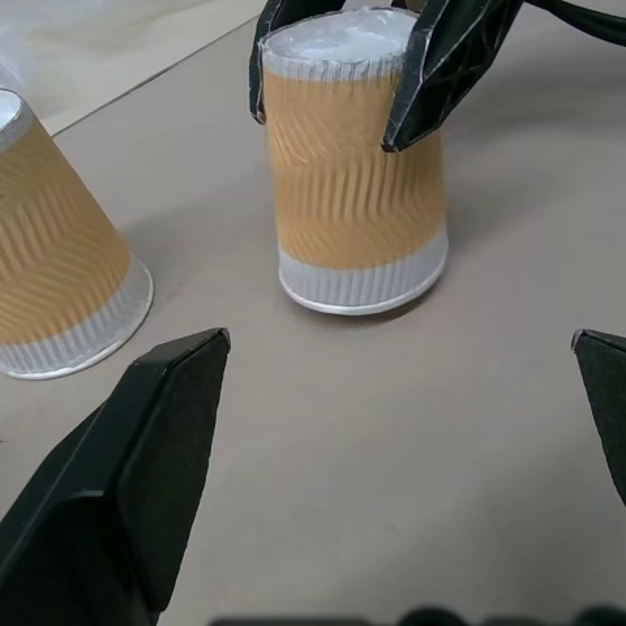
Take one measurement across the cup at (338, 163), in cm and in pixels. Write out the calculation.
Actual span: about 5.7 cm
Endpoints: (271, 170), (440, 154)
Span in the image = sqrt((440 - 271)^2 + (170 - 154)^2) = 170 px
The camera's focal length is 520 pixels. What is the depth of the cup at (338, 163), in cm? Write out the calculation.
Depth = focal length * actual span / span in the image = 520 * 5.7 / 170 = 17.4 cm
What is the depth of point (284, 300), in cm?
20.6
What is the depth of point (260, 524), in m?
0.145
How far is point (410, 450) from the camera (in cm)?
15.6
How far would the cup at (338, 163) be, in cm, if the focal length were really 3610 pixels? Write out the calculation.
Depth = focal length * actual span / span in the image = 3610 * 5.7 / 170 = 121.0 cm
